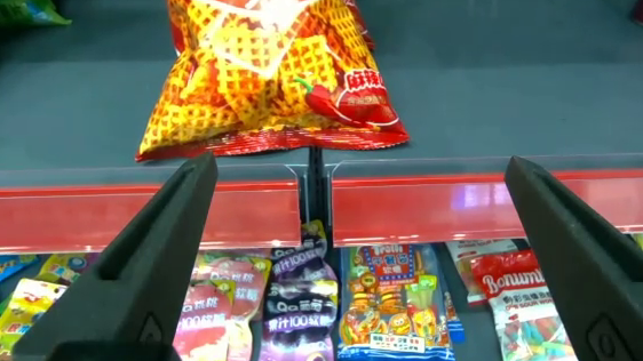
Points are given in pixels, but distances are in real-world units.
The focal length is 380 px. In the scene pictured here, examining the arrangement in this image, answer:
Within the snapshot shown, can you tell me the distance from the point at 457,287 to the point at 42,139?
51.8 centimetres

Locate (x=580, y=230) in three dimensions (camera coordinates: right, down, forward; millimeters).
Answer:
(62, 12, 88)

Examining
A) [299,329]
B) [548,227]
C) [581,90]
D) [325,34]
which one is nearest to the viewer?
[548,227]

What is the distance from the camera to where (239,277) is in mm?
547

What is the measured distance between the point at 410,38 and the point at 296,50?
0.17m

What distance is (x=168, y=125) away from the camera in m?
0.19

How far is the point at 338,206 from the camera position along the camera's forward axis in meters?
0.20

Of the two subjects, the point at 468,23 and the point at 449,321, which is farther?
the point at 449,321

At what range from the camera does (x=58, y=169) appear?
21.1 cm

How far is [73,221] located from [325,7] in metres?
0.18

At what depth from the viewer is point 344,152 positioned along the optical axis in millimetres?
209

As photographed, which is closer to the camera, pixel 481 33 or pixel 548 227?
pixel 548 227

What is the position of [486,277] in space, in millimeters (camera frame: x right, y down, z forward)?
(238, 139, 534)

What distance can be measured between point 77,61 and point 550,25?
398 millimetres

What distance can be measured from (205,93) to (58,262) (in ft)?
1.82

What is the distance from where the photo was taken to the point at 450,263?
0.57 meters

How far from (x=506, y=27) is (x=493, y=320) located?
0.38 metres

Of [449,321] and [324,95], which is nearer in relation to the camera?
[324,95]

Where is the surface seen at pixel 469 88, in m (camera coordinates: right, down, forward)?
(0.102, -0.063, 0.257)

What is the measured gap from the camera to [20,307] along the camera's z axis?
0.54 m

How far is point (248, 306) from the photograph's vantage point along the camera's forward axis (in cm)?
52.4

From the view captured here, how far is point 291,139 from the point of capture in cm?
20.8

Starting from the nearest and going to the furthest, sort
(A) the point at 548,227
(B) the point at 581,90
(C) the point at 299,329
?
(A) the point at 548,227 → (B) the point at 581,90 → (C) the point at 299,329
